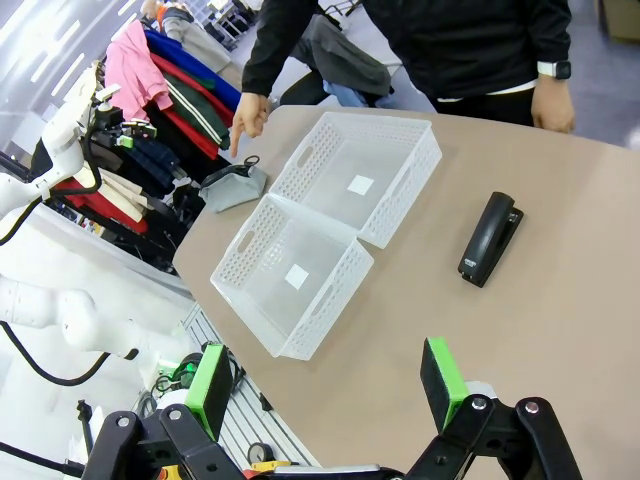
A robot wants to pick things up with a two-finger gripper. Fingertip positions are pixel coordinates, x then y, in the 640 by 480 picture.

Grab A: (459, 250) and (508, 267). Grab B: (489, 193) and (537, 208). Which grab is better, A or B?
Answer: A

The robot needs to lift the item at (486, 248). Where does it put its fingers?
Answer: [[467, 231], [514, 252]]

